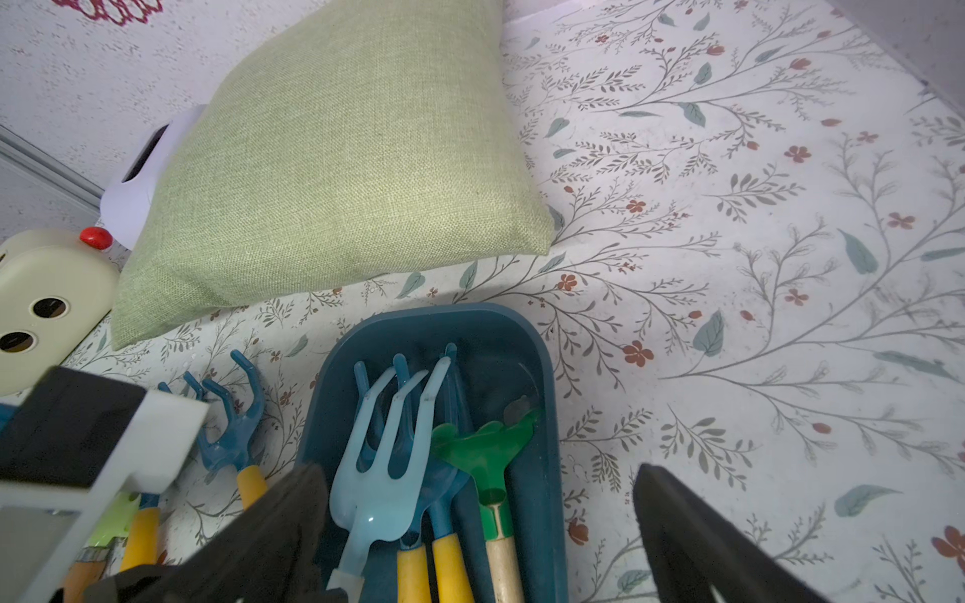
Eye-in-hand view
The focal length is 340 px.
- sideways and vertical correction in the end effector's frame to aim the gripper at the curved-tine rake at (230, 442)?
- Left by 9.0in / down by 6.4in.
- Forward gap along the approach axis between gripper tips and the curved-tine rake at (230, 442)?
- 6.1in.
